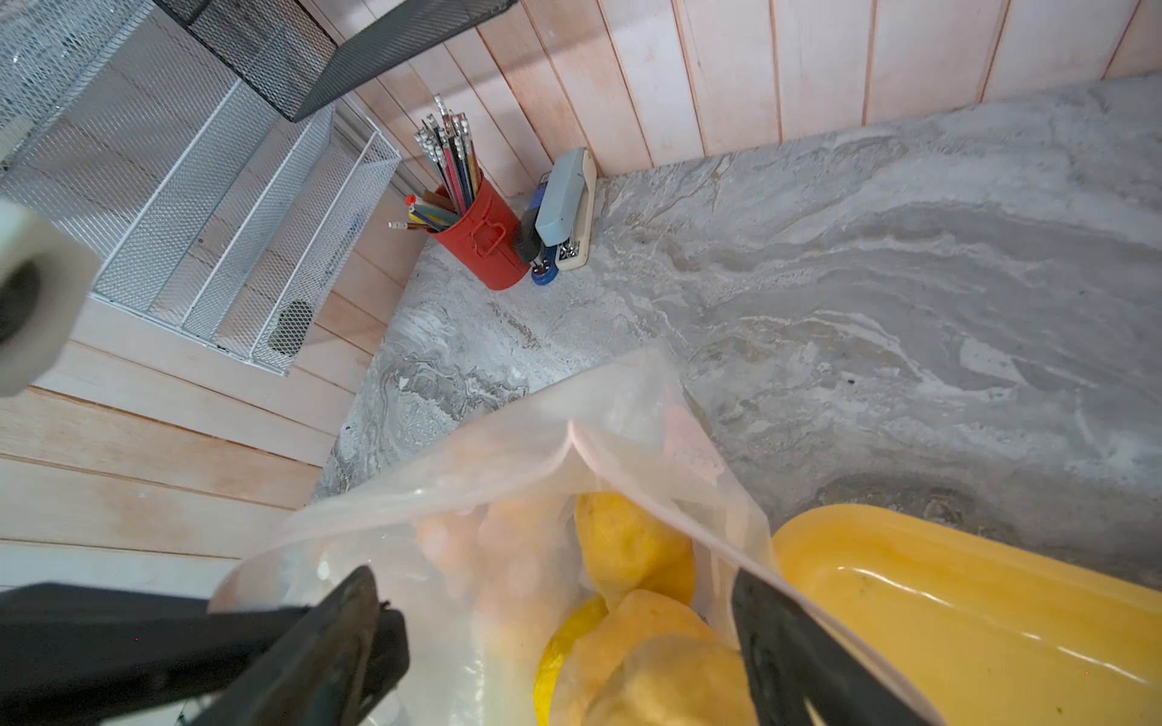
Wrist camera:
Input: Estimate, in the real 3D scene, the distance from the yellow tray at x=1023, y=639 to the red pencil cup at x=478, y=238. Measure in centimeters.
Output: 51.0 centimeters
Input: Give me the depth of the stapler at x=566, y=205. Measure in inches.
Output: 18.7 inches
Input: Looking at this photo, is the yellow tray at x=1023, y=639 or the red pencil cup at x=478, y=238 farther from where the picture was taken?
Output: The red pencil cup
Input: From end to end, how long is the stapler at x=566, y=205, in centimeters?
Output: 14.2 centimeters
